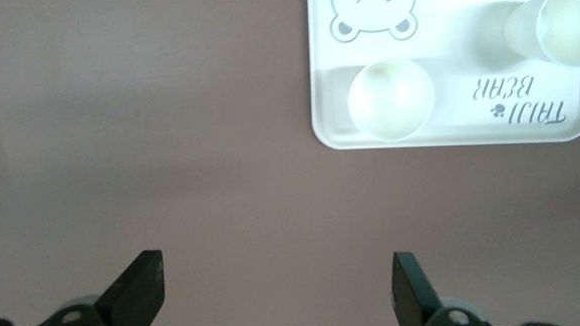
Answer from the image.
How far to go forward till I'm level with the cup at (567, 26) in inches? 10.2 in
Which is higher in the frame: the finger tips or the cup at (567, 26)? the cup at (567, 26)
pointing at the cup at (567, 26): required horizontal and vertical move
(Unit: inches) 11.5 in right and 5.7 in up
